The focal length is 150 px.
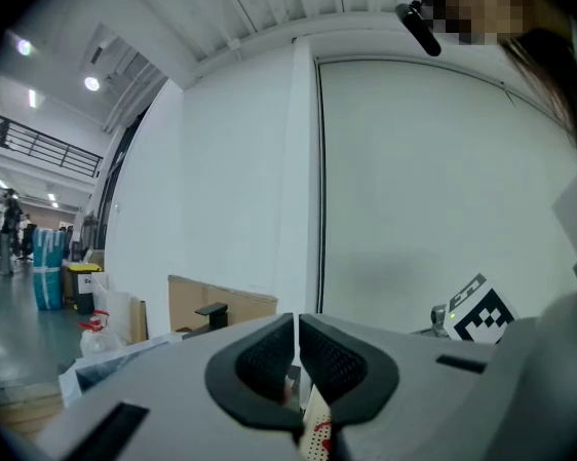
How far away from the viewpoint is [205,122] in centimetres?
83.5

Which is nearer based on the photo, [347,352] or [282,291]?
[347,352]

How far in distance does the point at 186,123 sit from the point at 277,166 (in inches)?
39.71

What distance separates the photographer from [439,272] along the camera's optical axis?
461mm

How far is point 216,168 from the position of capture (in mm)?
690

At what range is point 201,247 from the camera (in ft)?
2.06

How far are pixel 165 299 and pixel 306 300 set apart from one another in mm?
775

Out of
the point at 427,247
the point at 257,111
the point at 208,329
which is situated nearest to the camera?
the point at 208,329

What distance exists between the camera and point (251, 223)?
56.3cm

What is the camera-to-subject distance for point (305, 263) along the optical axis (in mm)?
447

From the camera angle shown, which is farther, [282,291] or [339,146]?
[339,146]

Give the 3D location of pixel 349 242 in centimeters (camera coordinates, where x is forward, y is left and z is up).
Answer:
(61.4, -25.5, -5.0)

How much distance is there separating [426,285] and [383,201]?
0.40 meters

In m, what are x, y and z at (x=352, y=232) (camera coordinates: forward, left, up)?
(0.617, -0.269, -0.007)

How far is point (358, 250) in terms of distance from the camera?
0.60 metres

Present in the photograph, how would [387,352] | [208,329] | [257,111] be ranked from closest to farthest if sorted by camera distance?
1. [387,352]
2. [208,329]
3. [257,111]

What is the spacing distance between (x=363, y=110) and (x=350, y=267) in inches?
33.98

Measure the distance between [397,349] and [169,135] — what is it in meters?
1.66

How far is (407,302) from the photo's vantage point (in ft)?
1.60

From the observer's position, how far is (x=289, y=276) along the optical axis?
0.46m

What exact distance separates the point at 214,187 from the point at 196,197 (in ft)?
0.39

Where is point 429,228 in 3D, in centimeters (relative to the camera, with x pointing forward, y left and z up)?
(50.9, -59.3, 1.7)

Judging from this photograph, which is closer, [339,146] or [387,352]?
[387,352]
